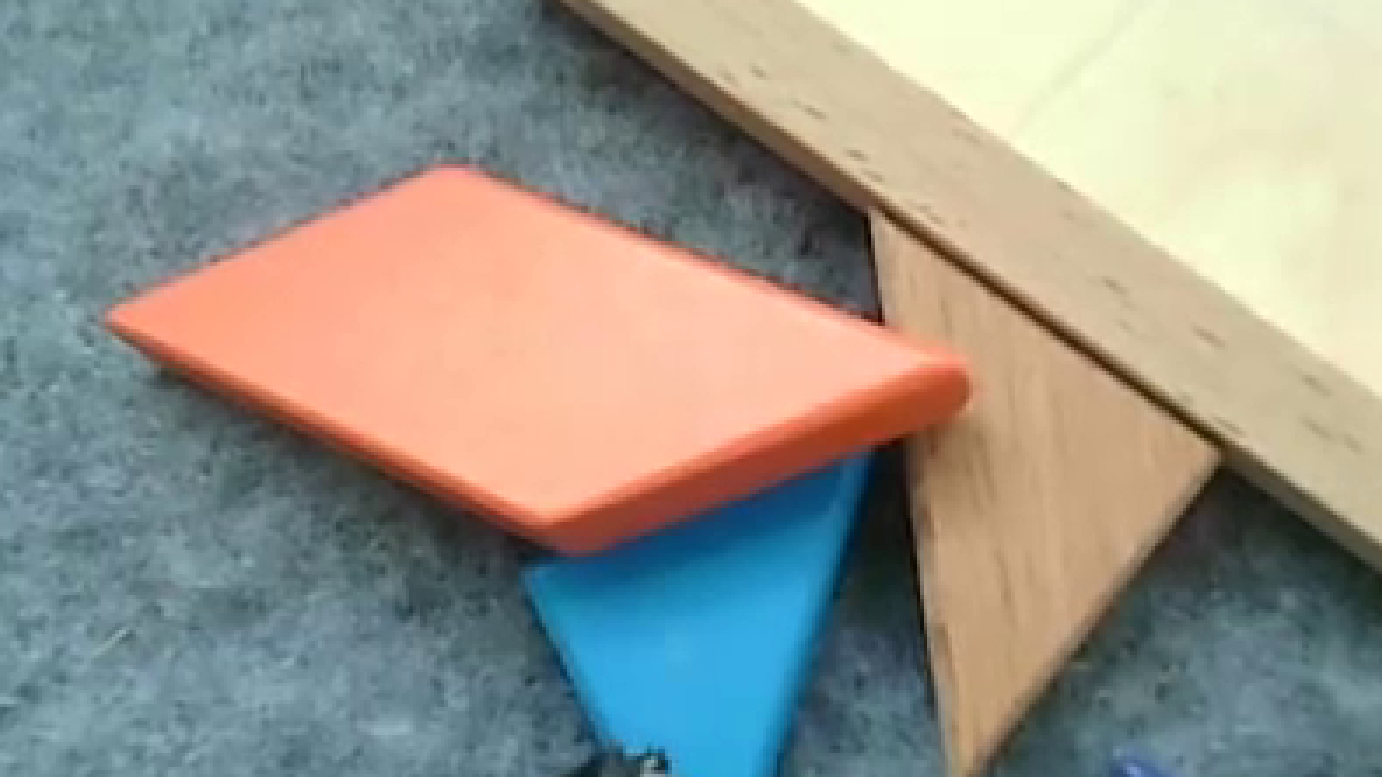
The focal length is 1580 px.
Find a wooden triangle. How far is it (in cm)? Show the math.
Location: (1065, 474)
Opposite edges: (915, 504), (1217, 462)
Size in pixels = sqrt((1217 - 915)**2 + (504 - 462)**2) = 305 px
Physical size ~ 2.3 cm
Depth = focal length * physical size / size in pixels = 1580 * 2.3 / 305 = 11.9 cm
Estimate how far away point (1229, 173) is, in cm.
12.6
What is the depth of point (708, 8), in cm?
12.8
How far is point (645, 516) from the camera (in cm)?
11.8
